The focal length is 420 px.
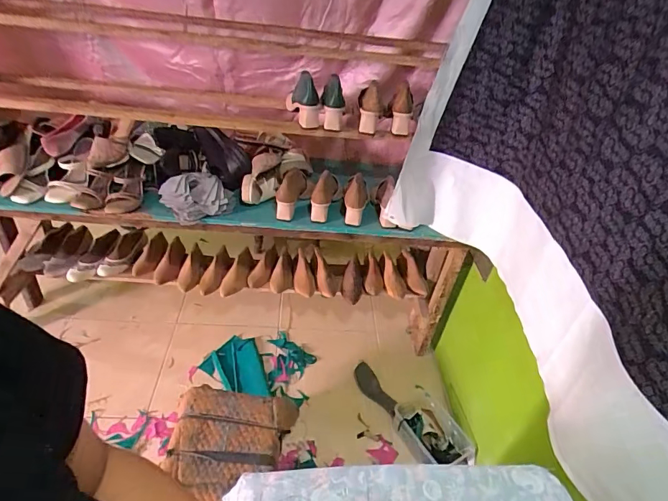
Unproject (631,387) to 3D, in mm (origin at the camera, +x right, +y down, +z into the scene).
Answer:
(455, 210, 645)

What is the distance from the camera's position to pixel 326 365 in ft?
5.30

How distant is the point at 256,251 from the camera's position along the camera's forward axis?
206.5cm

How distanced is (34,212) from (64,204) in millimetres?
101

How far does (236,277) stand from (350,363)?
21.60 inches

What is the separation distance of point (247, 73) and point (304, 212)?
1.741ft

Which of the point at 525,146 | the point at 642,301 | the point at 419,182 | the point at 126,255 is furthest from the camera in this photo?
the point at 126,255

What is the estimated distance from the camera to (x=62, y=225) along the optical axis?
5.394 feet

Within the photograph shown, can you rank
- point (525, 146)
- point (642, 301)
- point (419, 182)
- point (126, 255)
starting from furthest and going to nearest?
point (126, 255), point (419, 182), point (525, 146), point (642, 301)

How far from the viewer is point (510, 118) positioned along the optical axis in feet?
3.75

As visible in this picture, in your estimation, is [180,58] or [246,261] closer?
[180,58]

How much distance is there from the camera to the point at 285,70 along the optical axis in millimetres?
1382

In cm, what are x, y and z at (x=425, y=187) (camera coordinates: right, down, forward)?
(28.7, -19.7, 131.7)

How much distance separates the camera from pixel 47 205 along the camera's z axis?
1204 millimetres

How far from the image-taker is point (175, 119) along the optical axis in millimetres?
1203

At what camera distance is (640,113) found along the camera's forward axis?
747 millimetres

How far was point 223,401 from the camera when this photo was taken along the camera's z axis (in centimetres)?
113.8

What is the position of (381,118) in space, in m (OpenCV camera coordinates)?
(0.143, -0.404, 1.283)

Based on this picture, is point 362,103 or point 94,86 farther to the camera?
point 94,86

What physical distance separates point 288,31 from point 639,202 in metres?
1.05

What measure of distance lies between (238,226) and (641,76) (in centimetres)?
98.6

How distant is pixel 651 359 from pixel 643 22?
0.60 m

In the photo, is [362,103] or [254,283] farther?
[254,283]
